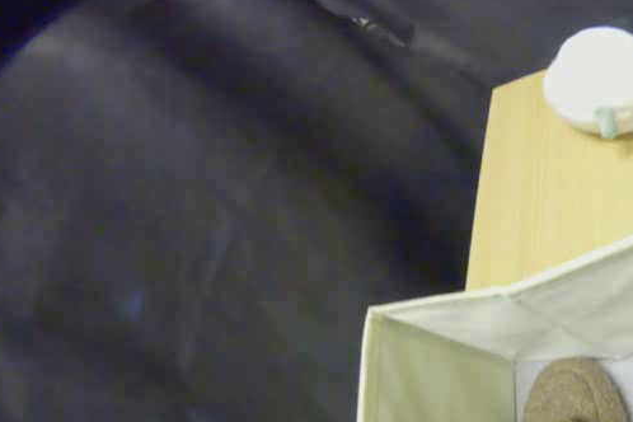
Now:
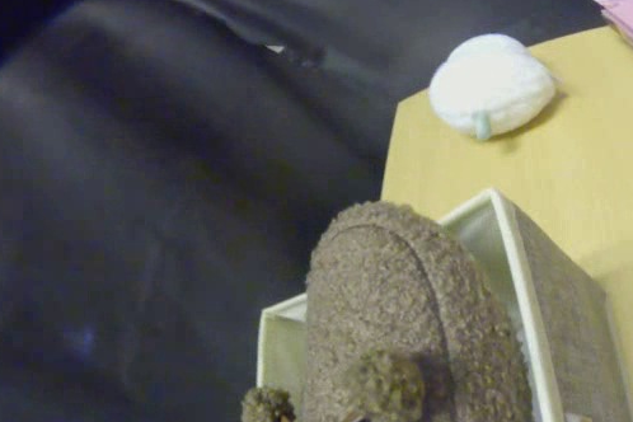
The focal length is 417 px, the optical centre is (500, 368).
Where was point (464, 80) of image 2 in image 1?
[586, 74]
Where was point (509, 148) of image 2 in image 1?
[627, 150]
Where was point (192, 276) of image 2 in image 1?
[268, 255]
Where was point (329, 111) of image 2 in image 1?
[419, 92]
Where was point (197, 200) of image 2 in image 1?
[277, 172]
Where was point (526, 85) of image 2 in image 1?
out of view
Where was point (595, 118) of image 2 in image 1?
out of view
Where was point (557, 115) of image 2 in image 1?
out of view
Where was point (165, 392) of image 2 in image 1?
[228, 380]
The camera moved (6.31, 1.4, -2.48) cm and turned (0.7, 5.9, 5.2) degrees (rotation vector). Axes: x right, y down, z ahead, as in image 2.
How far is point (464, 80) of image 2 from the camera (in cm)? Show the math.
In image 1: (586, 74)
Lens distortion: too large to triangulate
Depth ≈ 33.1 cm
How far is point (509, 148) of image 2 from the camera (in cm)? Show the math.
In image 1: (627, 150)
Lens distortion: too large to triangulate
Depth ≈ 40.6 cm
